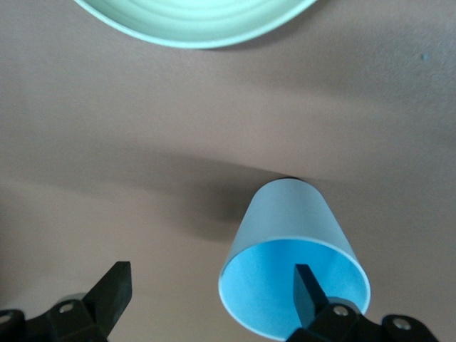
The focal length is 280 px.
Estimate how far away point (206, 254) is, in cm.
25.0
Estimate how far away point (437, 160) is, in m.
0.19
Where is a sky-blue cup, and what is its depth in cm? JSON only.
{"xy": [288, 228], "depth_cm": 13.4}
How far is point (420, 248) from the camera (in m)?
0.22
